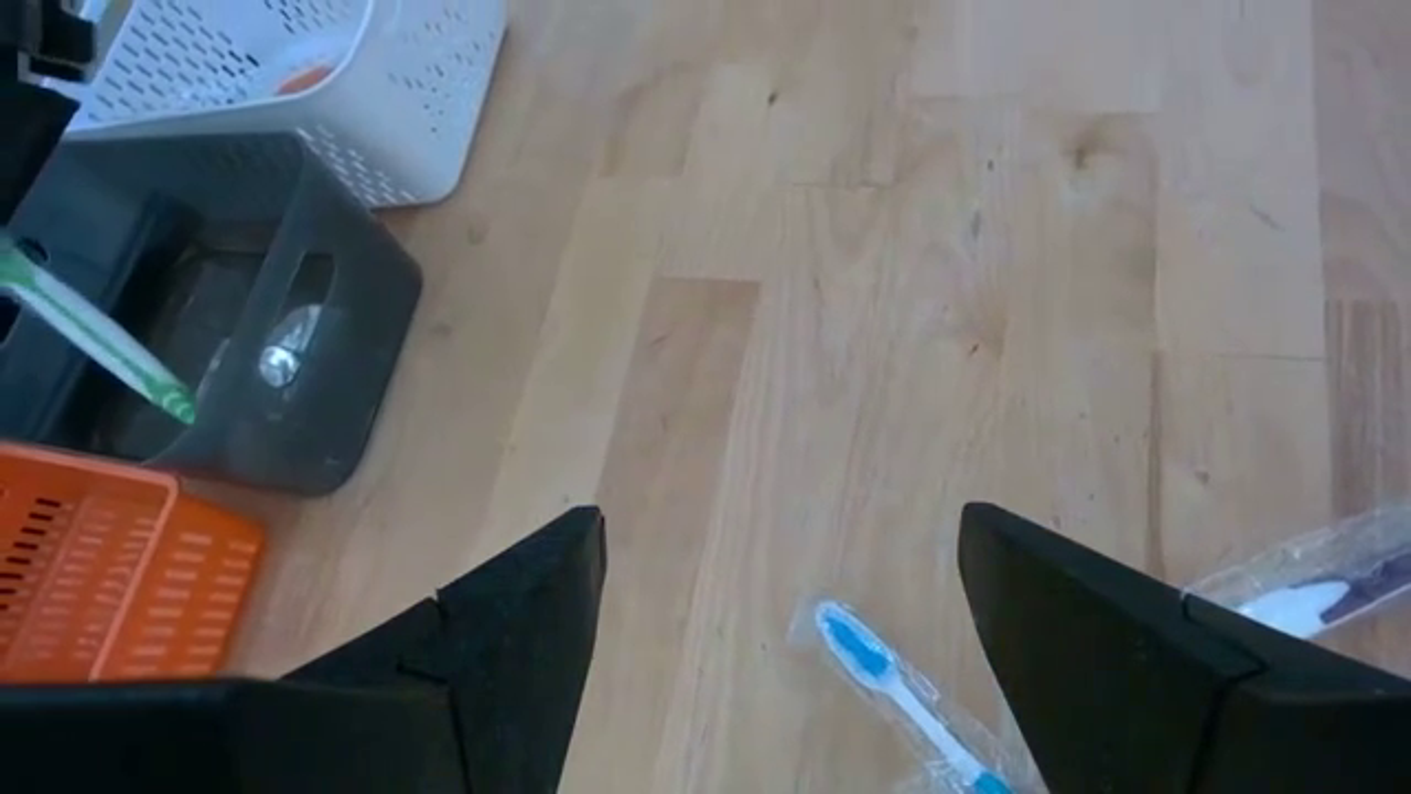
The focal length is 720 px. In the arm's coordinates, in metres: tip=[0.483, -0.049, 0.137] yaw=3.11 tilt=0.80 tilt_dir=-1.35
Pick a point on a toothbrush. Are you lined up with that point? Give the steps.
Toothbrush: pixel (869, 660)
Spot straight below the gripper: (846, 626)
Gap right in the picture ~ 0.006 m
Gap up in the picture ~ -0.011 m
Picture right, in the arm's axes = (cos(yaw), sin(yaw)) = (cos(3.11), sin(3.11)) = (-1.000, 0.032)
Picture up, in the arm's axes = (-sin(yaw), cos(yaw)) = (-0.032, -1.000)
Move = gap right * picture right + gap up * picture up = 0.006 * (-1.000, 0.032) + (-0.011) * (-0.032, -1.000) = (-0.006, 0.011) m
Target = tip + move = (0.483, -0.049) + (-0.006, 0.011) = (0.477, -0.038) m
Distance to move = sqrt((-0.006)**2 + 0.011**2) = 0.013 m
Lined up (within 0.02 m)? 0.013 < 0.02, so yes
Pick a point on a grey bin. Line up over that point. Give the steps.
Grey bin: pixel (267, 276)
Spot straight below the gripper: (846, 626)
Gap right in the picture ~ -0.191 m
Gap up in the picture ~ 0.119 m
Picture right, in the arm's axes = (cos(yaw), sin(yaw)) = (cos(3.11), sin(3.11)) = (-1.000, 0.032)
Picture up, in the arm's axes = (-sin(yaw), cos(yaw)) = (-0.032, -1.000)
Move = gap right * picture right + gap up * picture up = -0.191 * (-1.000, 0.032) + 0.119 * (-0.032, -1.000) = (0.187, -0.125) m
Target = tip + move = (0.483, -0.049) + (0.187, -0.125) = (0.670, -0.174) m
Distance to move = sqrt(0.187**2 + (-0.125)**2) = 0.225 m
Lined up before the move (within 0.02 m)? 0.225 >= 0.02, so no
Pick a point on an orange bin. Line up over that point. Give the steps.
Orange bin: pixel (148, 625)
Spot straight below the gripper: (846, 626)
Gap right in the picture ~ -0.253 m
Gap up in the picture ~ 0.005 m
Picture right, in the arm's axes = (cos(yaw), sin(yaw)) = (cos(3.11), sin(3.11)) = (-1.000, 0.032)
Picture up, in the arm's axes = (-sin(yaw), cos(yaw)) = (-0.032, -1.000)
Move = gap right * picture right + gap up * picture up = -0.253 * (-1.000, 0.032) + 0.005 * (-0.032, -1.000) = (0.253, -0.013) m
Target = tip + move = (0.483, -0.049) + (0.253, -0.013) = (0.736, -0.062) m
Distance to move = sqrt(0.253**2 + (-0.013)**2) = 0.253 m
Lined up before the move (within 0.02 m)? 0.253 >= 0.02, so no
